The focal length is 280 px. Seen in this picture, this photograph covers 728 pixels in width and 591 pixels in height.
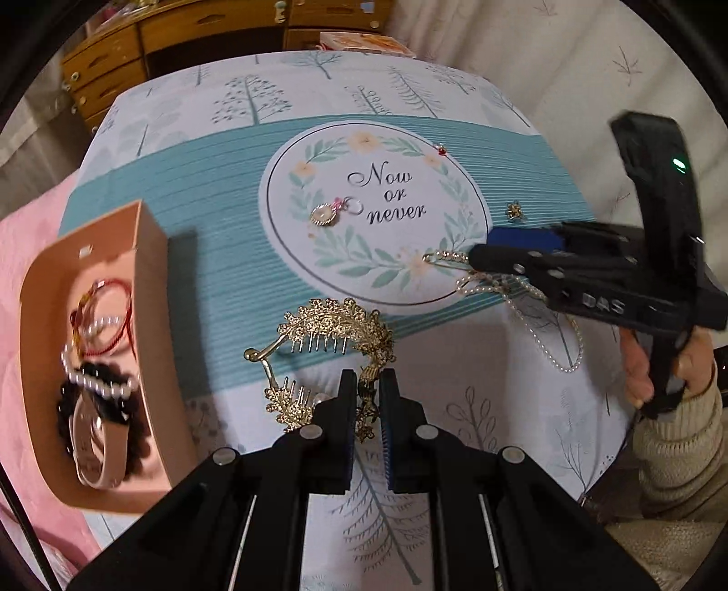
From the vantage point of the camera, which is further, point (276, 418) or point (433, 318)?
point (433, 318)

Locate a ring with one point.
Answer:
[325, 213]

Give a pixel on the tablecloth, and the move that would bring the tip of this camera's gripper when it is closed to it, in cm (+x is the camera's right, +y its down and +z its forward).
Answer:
(227, 191), offset (-10.6, -12.8, 5.9)

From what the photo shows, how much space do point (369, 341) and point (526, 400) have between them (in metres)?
0.15

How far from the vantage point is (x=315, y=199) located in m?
0.20

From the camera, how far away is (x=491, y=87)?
1.205 feet

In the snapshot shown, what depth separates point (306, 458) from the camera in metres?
0.07

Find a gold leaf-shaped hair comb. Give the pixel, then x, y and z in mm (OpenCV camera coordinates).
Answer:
[327,332], at (-17, 12, 139)

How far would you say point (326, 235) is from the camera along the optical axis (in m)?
0.20

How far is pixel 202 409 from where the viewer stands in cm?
14.4

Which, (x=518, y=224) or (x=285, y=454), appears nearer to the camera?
(x=285, y=454)

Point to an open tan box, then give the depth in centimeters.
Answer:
(150, 318), 12.4 centimeters

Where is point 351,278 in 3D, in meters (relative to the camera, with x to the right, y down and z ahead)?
(-0.008, -0.020, 0.190)

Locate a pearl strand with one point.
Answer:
[104, 389]

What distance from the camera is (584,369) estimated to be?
21.8 cm

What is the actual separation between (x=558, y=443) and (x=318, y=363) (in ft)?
0.74

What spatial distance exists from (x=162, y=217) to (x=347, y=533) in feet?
0.88

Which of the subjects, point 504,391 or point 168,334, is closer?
point 168,334

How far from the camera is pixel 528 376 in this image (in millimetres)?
199

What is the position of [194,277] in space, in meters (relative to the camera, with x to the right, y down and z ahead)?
(-0.114, -0.022, 0.166)

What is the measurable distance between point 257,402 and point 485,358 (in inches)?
6.37

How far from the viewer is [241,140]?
20.7 cm
